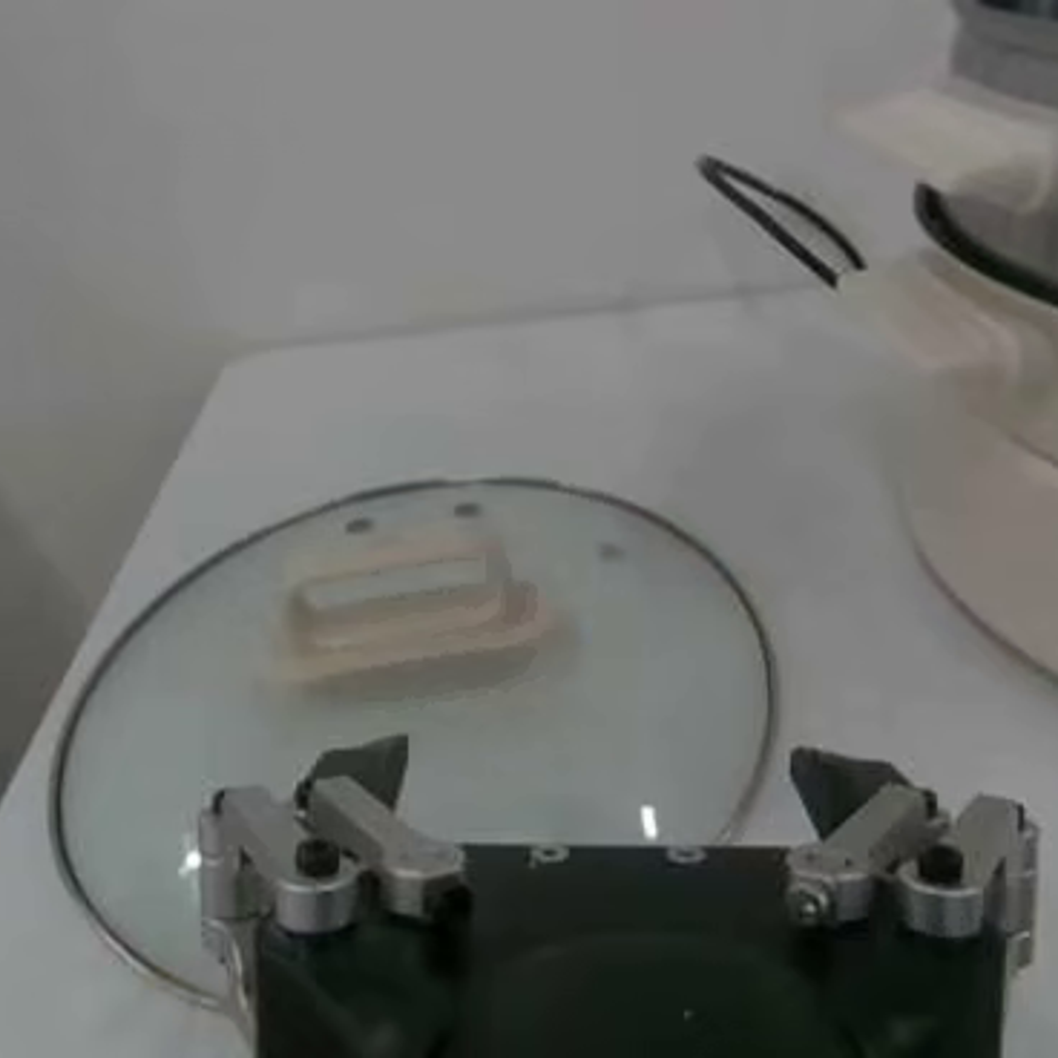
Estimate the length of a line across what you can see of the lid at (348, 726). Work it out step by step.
Actual span ~ 28.5 cm
Edges: (52, 819), (746, 603)
Apparent span = sqrt((746 - 52)**2 + (819 - 603)**2) = 727 px
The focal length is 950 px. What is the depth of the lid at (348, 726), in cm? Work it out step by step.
Depth = focal length * actual span / apparent span = 950 * 28.5 / 727 = 37.2 cm
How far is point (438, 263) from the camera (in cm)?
62.9
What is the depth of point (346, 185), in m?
0.597
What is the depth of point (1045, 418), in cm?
31.4
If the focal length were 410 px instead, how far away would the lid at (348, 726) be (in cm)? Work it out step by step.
Depth = focal length * actual span / apparent span = 410 * 28.5 / 727 = 16.1 cm
